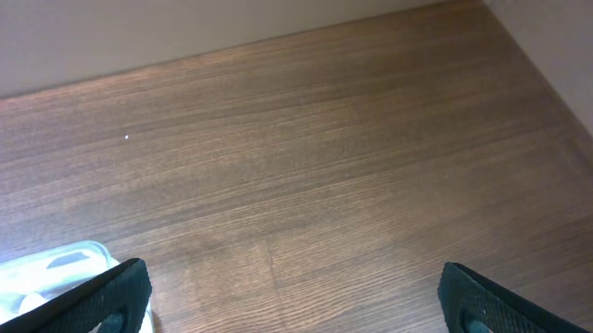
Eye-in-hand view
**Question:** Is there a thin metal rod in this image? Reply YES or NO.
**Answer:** NO

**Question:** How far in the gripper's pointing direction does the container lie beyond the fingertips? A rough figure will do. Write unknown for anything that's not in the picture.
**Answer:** Approximately 117 millimeters

